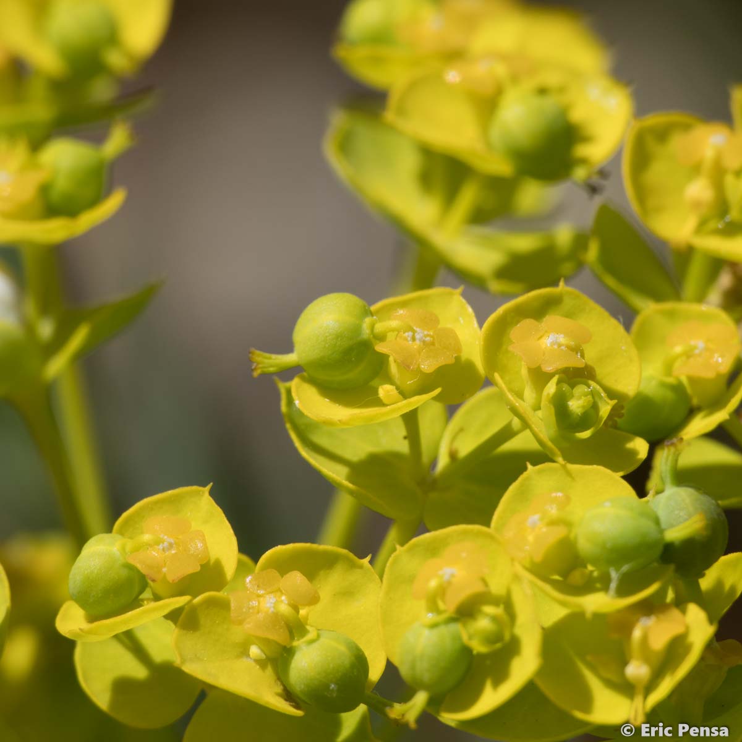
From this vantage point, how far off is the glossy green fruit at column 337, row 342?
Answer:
around 6.2cm
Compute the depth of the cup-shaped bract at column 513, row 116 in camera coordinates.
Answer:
around 7.6cm
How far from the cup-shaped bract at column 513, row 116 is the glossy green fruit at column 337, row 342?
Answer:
around 1.9cm
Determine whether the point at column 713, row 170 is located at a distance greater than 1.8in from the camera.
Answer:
yes
